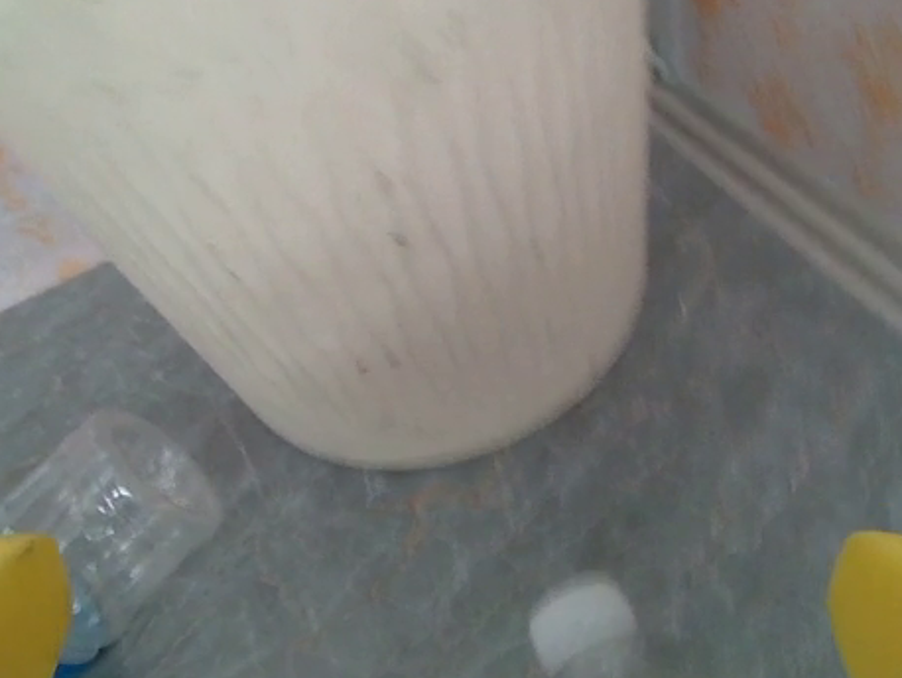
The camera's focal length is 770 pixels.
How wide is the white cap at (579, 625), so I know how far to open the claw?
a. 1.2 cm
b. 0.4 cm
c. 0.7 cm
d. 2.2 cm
d
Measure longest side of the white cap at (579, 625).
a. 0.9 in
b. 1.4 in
b
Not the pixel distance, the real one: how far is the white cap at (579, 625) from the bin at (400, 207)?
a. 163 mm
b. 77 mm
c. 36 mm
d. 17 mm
a
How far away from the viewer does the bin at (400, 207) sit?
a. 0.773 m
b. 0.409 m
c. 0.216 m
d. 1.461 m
c
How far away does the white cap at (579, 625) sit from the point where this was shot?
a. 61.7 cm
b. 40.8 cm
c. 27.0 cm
c
